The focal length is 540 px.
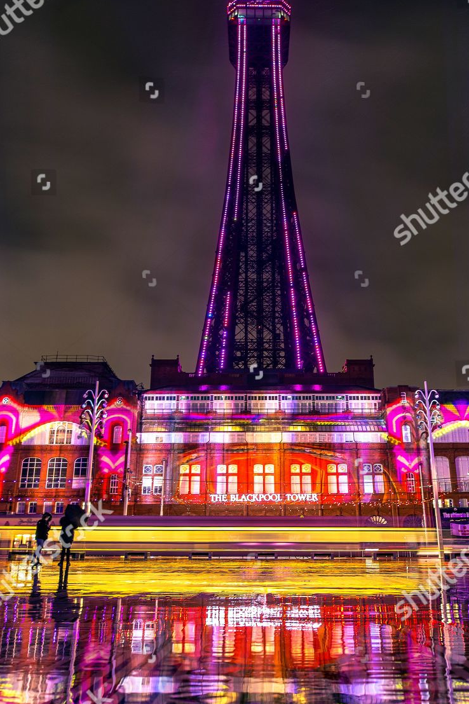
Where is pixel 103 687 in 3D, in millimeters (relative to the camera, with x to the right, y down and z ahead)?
(-1090, 2796, 4411)

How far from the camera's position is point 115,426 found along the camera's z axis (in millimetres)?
54562

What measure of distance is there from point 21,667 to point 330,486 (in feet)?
170

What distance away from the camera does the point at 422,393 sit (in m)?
49.0

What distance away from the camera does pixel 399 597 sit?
991cm

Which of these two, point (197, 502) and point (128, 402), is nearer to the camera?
point (197, 502)

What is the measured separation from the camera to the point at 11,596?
10.5m

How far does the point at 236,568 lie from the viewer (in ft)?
62.7

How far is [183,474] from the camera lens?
54.9 m

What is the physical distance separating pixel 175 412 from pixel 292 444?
12.7 metres

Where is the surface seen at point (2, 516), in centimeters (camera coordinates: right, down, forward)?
(-1616, 1154, 3772)

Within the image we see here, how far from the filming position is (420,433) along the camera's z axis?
176 feet

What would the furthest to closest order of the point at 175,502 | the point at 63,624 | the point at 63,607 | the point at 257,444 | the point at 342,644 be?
the point at 257,444 → the point at 175,502 → the point at 63,607 → the point at 63,624 → the point at 342,644

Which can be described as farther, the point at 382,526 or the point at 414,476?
the point at 414,476

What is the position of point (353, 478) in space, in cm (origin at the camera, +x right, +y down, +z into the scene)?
(1213, 1300, 5372)

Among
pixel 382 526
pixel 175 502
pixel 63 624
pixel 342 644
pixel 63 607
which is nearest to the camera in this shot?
pixel 342 644

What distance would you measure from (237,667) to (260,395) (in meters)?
52.7

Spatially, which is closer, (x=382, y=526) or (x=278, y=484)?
(x=382, y=526)

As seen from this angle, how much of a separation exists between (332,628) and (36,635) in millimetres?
3798

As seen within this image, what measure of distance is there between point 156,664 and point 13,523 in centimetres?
3506

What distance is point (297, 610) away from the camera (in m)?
8.66

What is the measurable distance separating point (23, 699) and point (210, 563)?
63.0ft

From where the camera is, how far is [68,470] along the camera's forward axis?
56694 mm
